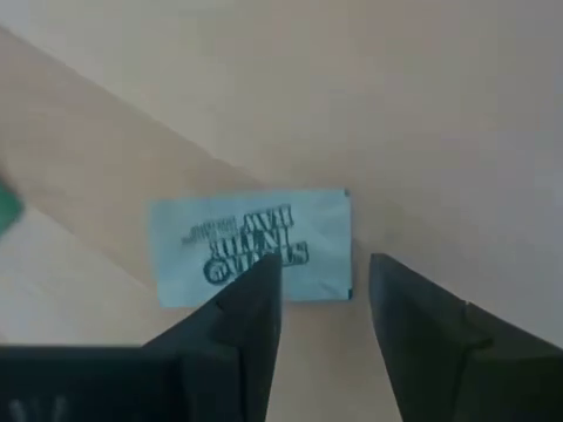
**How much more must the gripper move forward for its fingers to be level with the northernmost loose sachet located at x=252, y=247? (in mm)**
About 10 mm.

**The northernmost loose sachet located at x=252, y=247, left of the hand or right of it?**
That's left.

